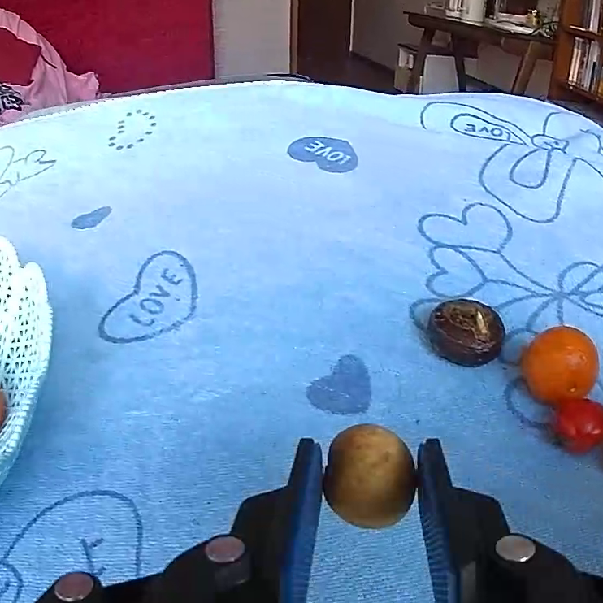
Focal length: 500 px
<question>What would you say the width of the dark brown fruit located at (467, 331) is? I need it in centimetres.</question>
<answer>Probably around 3.9cm.</answer>
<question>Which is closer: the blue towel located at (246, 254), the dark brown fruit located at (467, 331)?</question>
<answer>Closer: the dark brown fruit</answer>
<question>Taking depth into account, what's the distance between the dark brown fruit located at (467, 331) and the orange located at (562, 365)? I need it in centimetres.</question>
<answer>That's roughly 5.1cm.</answer>
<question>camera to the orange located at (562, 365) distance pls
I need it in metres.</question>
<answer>About 0.220m from the camera.</answer>
